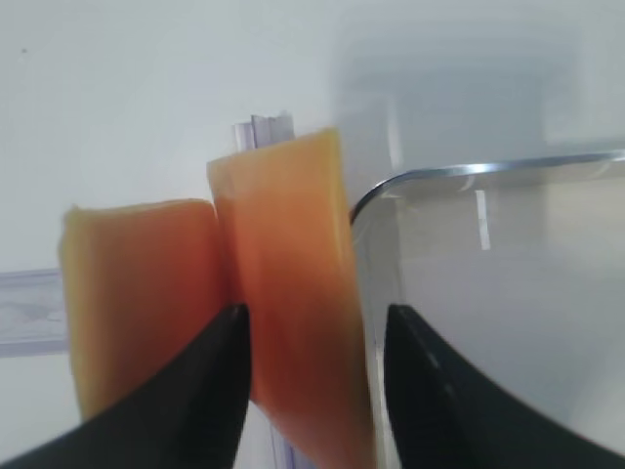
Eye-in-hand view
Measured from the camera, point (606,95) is 7 in away.
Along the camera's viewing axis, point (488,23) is 7 in out.
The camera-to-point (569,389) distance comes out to 7 in.
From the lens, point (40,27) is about 7 in away.
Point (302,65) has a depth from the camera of 7 in.
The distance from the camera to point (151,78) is 7 in.
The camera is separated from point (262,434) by 8 in.
